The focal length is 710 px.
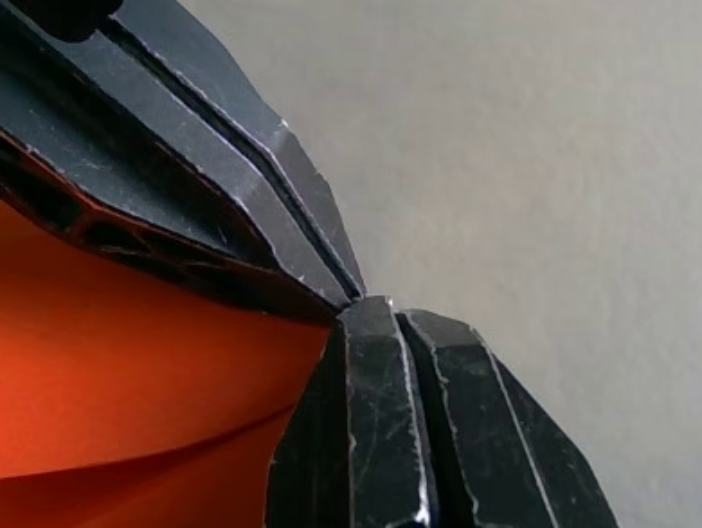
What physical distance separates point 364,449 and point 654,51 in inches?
4.92

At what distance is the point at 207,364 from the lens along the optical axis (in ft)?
0.328

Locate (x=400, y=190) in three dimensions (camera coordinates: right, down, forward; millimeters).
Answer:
(9, -13, 127)

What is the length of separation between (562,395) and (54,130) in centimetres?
7.9

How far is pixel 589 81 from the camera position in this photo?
0.477ft

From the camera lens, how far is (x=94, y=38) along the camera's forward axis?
3.28 inches

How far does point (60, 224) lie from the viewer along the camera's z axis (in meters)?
0.089

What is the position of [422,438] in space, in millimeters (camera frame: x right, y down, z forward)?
(7, 16, 67)

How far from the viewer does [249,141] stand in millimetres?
91

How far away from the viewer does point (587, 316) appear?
0.114 metres

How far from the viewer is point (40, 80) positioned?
8.2 cm

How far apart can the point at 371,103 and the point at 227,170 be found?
0.191 feet

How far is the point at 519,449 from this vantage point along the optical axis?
0.066 m

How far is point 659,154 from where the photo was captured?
13.5 centimetres

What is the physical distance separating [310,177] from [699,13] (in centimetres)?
11.3

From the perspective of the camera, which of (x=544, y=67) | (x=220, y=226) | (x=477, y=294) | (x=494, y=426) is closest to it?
(x=494, y=426)

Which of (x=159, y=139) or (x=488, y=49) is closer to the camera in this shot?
(x=159, y=139)

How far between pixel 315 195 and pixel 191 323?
0.026 m

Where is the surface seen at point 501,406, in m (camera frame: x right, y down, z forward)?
(0.015, 0.014, 0.071)

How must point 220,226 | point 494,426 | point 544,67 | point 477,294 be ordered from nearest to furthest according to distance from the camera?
1. point 494,426
2. point 220,226
3. point 477,294
4. point 544,67

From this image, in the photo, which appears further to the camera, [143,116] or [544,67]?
[544,67]

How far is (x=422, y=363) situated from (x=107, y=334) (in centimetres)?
4.6

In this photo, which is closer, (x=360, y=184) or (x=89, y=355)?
(x=89, y=355)
